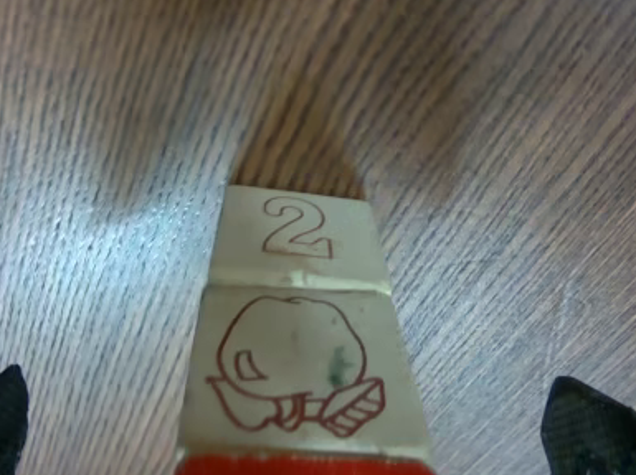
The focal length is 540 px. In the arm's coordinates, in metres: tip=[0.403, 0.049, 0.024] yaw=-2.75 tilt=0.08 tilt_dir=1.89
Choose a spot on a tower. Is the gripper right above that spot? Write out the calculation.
Tower: at (294, 340)
Going straight down, the gripper lands at: (286, 280)
Error right in the picture: about 0.002 m
Error up in the picture: about 0.020 m (as if seen from straight overhead; perspective puts the point's pixel below the landing spot)
Picture right, in the arm's axes = (cos(yaw), sin(yaw)) = (cos(-2.75), sin(-2.75)) = (-0.924, -0.382)
Picture up, in the arm's axes = (-sin(yaw), cos(yaw)) = (0.382, -0.924)
Move = error right * picture right + error up * picture up = 0.002 * (-0.924, -0.382) + 0.020 * (0.382, -0.924) = (0.006, -0.019) m
Target = tip + move = (0.403, 0.049) + (0.006, -0.019) = (0.409, 0.030) m
Length of the move = sqrt(0.006^2 + (-0.019)^2) = 0.01992 m
Lined up (within 0.02 m)? 0.01992 < 0.02, so yes
